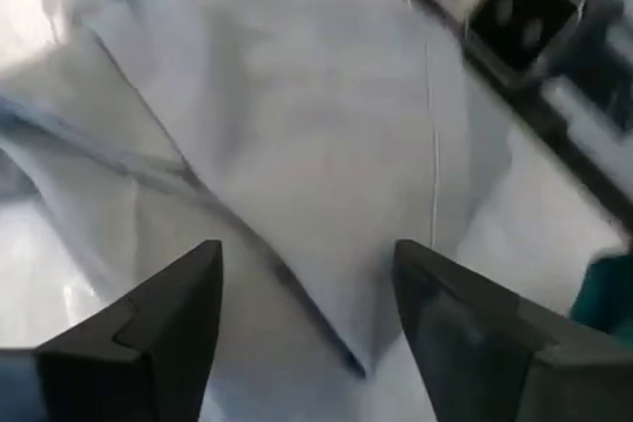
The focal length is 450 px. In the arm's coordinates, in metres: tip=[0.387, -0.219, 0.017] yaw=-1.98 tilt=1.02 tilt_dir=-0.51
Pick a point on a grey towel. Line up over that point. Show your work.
Grey towel: at (284, 127)
Where the gripper would land: (301, 289)
Gap right in the picture ~ -0.005 m
Gap up in the picture ~ 0.056 m
Picture right, in the arm's axes = (cos(yaw), sin(yaw)) = (cos(-1.98), sin(-1.98)) = (-0.398, -0.917)
Picture up, in the arm's axes = (-sin(yaw), cos(yaw)) = (0.917, -0.398)
Move = gap right * picture right + gap up * picture up = -0.005 * (-0.398, -0.917) + 0.056 * (0.917, -0.398) = (0.053, -0.018) m
Target = tip + move = (0.387, -0.219) + (0.053, -0.018) = (0.440, -0.237) m
Distance to move = sqrt(0.053**2 + (-0.018)**2) = 0.056 m
Already lined up (within 0.02 m)? 0.056 >= 0.02, so no
